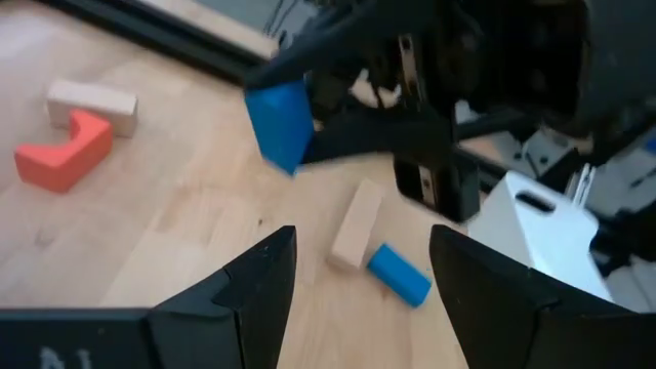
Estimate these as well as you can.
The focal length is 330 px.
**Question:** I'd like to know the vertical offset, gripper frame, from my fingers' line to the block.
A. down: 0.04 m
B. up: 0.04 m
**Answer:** B

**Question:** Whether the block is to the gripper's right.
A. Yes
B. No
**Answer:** B

